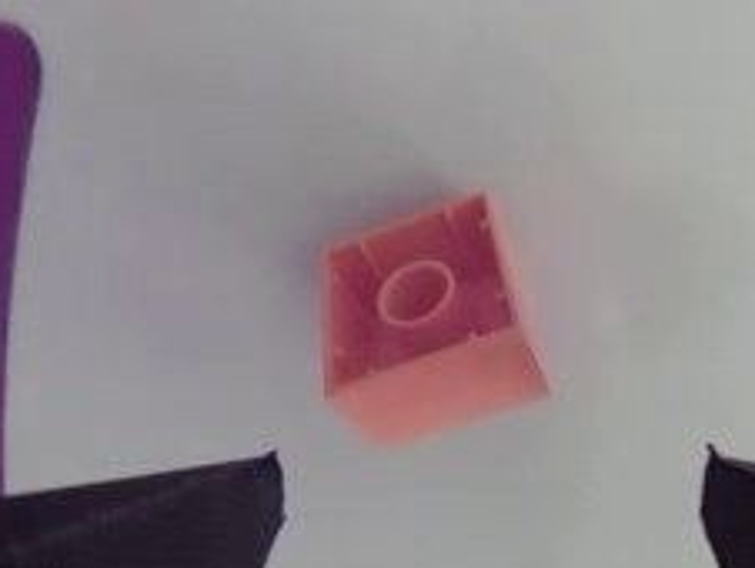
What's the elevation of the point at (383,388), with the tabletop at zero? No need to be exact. 0.03 m.
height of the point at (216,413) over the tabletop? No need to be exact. 0.00 m.
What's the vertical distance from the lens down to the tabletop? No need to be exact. 0.14 m.
